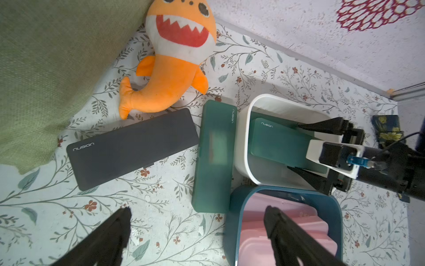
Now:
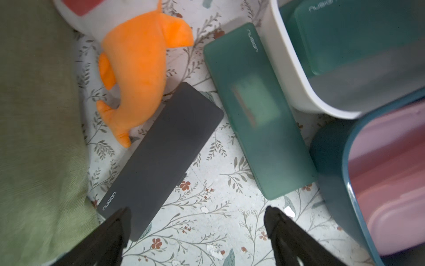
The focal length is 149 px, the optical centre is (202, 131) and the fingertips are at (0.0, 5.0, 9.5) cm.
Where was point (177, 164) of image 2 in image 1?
[152, 154]
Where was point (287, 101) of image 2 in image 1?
[233, 159]
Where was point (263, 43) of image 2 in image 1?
[236, 121]
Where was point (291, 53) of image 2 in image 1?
[246, 135]
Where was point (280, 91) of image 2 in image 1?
[232, 152]
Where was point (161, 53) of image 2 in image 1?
[187, 86]
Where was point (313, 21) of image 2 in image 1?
[261, 128]
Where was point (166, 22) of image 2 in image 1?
[199, 74]
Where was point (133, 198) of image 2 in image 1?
[102, 158]
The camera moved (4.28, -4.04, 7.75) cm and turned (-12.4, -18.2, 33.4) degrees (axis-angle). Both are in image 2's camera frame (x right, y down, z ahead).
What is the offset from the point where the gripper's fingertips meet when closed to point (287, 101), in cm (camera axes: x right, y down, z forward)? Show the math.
Same point in image 1: (233, 159)
Lens distortion: small, but non-square pixels can throw off triangulation
Estimated depth ≈ 18.6 cm
Right of the camera ≈ 10.7 cm
Down from the camera ≈ -3.6 cm
Offset = (right, down, depth) − fingertips = (10.7, -3.6, 18.6) − (0.0, 5.0, 9.5) = (10.7, -8.6, 9.1) cm
Between the fingers? no
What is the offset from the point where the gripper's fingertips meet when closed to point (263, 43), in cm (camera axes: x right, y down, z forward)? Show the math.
Same point in image 1: (236, 121)
Lens distortion: small
Corrected for the turn = (236, 121) rotated by (12.4, 18.2, -33.4) degrees = (268, 50)
Disparity in y = 50 − 43 = 7 px, too small to triangulate
Estimated depth ≈ 17.8 cm
Right of the camera ≈ 7.3 cm
Down from the camera ≈ -10.0 cm
Offset = (right, down, depth) − fingertips = (7.3, -10.0, 17.8) − (0.0, 5.0, 9.5) = (7.3, -15.0, 8.3) cm
Between the fingers? no
